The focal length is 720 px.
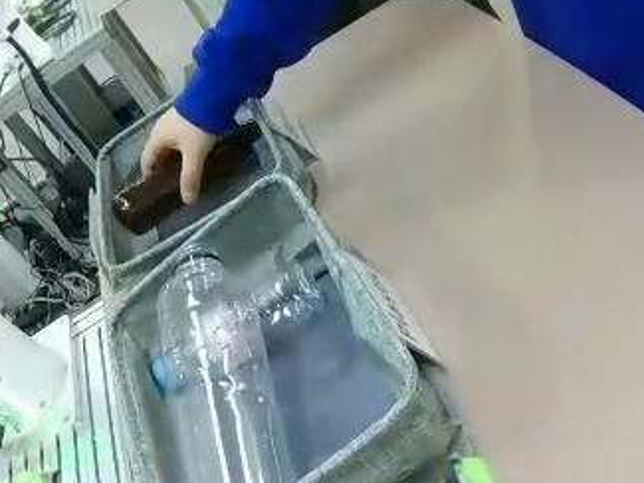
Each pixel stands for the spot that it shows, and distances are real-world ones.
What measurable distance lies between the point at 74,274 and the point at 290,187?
2.045 meters

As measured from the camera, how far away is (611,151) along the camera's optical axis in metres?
0.618

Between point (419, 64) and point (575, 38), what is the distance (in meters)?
0.218

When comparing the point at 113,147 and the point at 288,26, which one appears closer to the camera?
the point at 288,26

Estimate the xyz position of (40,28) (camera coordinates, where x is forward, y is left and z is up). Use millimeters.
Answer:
(2305, 972, 763)

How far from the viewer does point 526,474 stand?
45.6cm

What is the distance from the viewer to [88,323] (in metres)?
1.051

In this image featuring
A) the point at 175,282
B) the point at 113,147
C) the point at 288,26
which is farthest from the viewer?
the point at 113,147

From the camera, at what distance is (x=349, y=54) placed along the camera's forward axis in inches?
37.58

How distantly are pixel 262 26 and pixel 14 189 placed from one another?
1.904 m

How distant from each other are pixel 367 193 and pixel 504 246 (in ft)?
0.593

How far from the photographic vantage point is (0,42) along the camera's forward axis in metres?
2.345

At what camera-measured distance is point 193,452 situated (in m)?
0.584

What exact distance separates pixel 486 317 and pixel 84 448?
574 millimetres

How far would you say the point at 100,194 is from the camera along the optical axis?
847 mm

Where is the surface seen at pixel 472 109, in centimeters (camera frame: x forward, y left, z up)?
(75.1, -16.3, 14.1)

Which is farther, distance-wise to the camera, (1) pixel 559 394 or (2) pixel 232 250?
(2) pixel 232 250

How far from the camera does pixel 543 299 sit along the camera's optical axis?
1.799 ft

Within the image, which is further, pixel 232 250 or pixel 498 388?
pixel 232 250

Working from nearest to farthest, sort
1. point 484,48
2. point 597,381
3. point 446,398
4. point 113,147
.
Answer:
1. point 597,381
2. point 446,398
3. point 484,48
4. point 113,147

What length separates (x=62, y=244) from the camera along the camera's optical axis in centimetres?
248.6

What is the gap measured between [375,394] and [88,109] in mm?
2215

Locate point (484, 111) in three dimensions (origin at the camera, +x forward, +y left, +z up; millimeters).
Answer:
(739, -173, 137)
